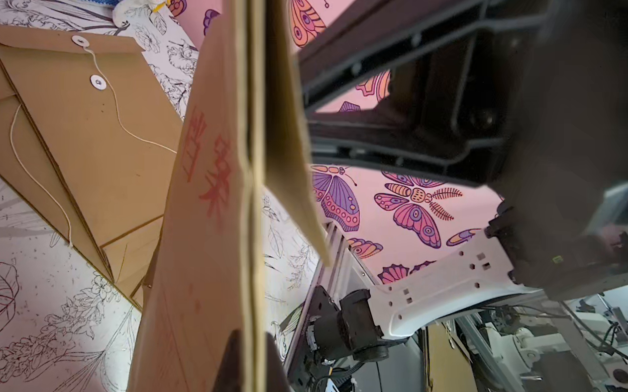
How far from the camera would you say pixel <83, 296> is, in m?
around 0.323m

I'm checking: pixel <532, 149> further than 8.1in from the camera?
no

